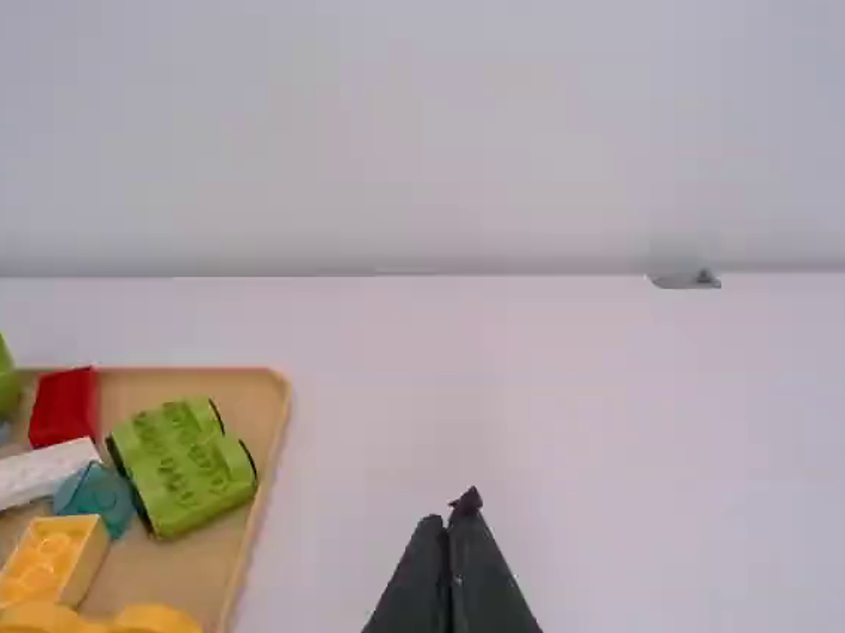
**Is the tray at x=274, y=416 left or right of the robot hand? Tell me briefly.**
Measured against the claw, the tray at x=274, y=416 lies left.

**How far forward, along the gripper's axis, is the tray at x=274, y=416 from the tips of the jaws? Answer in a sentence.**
The approach-axis offset between the TCP and the tray at x=274, y=416 is 0.257 meters.

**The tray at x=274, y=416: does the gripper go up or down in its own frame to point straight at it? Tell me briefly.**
Move the gripper down.

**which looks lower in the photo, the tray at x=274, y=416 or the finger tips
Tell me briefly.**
The finger tips are lower in the photo.

